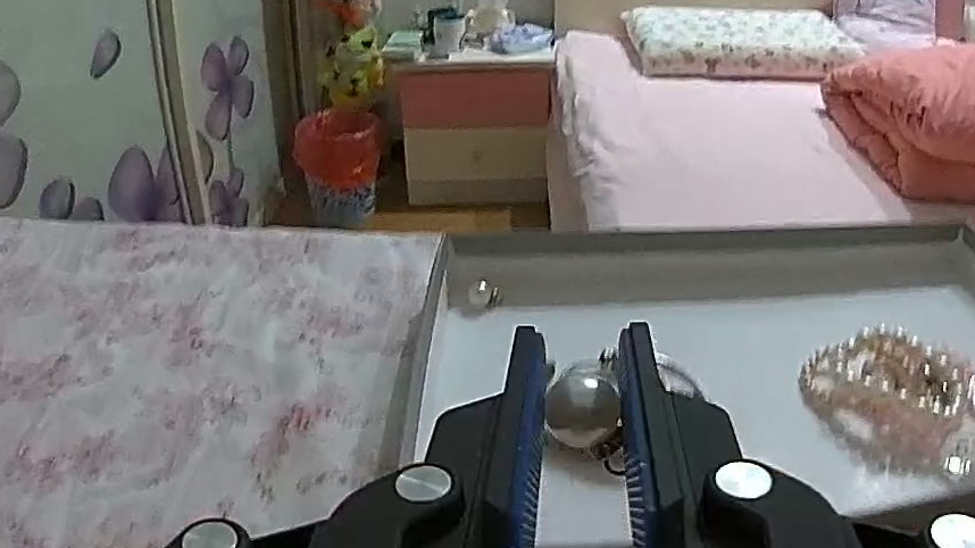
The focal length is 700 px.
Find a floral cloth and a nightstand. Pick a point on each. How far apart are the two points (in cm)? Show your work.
Floral cloth: at (675, 40), depth: about 187.7 cm
Nightstand: at (473, 113), depth: about 201.7 cm
Offset in the image plane: about 59.9 cm
Depth offset = 201.7 - 187.7 = 14.0 cm
Total distance = sqrt(offset in the image plane^2 + depth offset^2) = sqrt(59.9^2 + 14.0^2) = 61.5 cm
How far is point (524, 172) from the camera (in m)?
2.091
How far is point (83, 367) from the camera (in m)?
0.289
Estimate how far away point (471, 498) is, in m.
0.079
